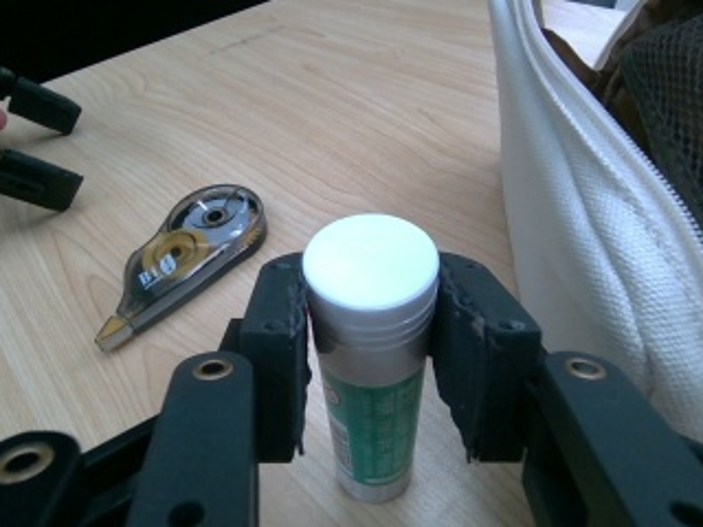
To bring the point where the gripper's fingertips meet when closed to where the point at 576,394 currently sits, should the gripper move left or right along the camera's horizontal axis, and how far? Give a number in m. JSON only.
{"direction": "right", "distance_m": 0.026}

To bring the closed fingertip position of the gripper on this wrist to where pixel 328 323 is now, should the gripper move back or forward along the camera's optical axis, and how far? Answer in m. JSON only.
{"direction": "back", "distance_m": 0.027}

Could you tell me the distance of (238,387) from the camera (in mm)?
65

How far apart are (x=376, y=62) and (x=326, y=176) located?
155mm

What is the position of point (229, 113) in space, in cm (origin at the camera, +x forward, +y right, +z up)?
(33.3, -8.6, 10.6)

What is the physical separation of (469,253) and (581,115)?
0.122 m

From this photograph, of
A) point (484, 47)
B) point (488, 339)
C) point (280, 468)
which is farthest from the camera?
point (484, 47)

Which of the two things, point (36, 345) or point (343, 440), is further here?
point (36, 345)

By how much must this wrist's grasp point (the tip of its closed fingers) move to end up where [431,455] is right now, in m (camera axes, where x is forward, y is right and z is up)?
(0.046, 0.023, -0.057)

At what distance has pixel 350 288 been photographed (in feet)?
0.275

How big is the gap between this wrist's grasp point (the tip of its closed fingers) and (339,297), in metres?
0.031

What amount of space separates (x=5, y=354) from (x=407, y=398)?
0.612 ft

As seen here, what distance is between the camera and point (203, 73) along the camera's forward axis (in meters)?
0.383

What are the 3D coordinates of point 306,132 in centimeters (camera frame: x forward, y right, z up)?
(30.7, -2.9, 8.4)

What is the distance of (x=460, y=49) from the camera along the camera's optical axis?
1.264 feet

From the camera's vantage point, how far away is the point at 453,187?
259mm

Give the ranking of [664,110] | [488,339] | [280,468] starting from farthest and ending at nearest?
[664,110]
[280,468]
[488,339]

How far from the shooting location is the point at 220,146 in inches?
11.94

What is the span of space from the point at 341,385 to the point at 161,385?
116 millimetres

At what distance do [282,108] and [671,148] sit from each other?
23.6cm

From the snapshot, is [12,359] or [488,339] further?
[12,359]

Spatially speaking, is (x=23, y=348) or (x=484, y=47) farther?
(x=484, y=47)

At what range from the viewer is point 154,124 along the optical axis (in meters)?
0.329

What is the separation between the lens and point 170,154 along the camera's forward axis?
0.980ft

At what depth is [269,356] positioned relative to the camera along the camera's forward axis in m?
0.073

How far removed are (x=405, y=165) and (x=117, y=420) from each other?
0.635ft

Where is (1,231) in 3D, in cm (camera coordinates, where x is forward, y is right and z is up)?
(25.4, -19.4, 1.8)
